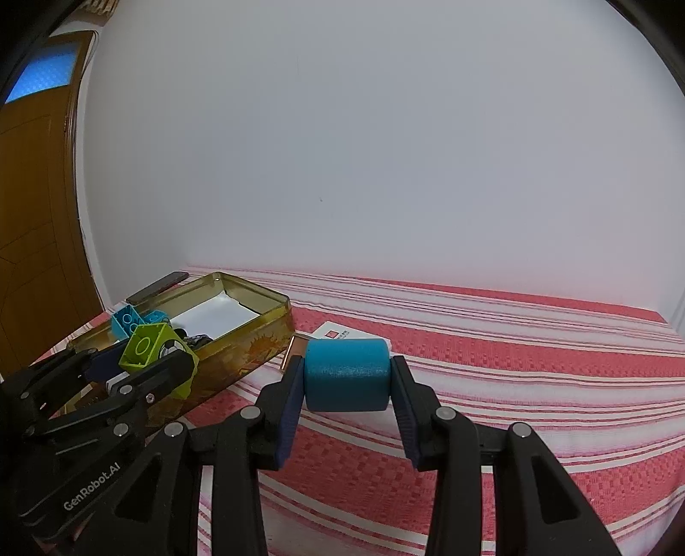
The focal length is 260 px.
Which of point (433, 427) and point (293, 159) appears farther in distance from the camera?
point (293, 159)

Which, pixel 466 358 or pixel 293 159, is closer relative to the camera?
pixel 466 358

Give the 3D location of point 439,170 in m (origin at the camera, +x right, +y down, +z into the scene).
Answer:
(0.141, -0.183, 0.341)

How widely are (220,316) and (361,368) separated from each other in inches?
11.87

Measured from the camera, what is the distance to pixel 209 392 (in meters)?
0.211

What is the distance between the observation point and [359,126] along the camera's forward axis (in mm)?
351

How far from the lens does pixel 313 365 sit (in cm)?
11.0

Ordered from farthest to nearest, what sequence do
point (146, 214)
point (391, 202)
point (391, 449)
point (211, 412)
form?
point (146, 214) → point (391, 202) → point (211, 412) → point (391, 449)

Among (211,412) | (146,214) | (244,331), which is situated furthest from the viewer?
(146,214)

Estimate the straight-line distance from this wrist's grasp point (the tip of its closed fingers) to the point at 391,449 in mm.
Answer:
87

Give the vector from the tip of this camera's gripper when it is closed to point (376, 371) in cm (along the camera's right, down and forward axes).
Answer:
(1.2, -0.4, -2.1)

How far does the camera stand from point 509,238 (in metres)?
0.342

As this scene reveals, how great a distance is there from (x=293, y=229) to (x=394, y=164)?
0.221m

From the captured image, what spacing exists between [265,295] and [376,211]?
220 mm

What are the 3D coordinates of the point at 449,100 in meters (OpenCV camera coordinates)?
(0.152, -0.281, 0.283)

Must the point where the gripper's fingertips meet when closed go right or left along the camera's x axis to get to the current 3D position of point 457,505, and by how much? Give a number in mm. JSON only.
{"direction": "right", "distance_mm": 24}

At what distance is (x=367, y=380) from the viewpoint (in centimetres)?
10.7

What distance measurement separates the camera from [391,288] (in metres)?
0.414

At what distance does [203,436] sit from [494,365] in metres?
0.255

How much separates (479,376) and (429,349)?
6.4 cm

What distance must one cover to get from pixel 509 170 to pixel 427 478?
0.389 metres

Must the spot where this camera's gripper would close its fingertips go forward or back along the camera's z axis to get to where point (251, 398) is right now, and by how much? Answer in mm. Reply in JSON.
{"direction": "forward", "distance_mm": 87}

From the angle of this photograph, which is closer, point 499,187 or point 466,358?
point 466,358

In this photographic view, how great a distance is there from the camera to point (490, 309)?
12.86 inches

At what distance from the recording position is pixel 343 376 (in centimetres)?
10.7

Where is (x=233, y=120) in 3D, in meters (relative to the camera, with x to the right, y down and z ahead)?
(-0.223, -0.354, 0.415)

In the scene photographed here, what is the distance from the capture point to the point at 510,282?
0.369 metres
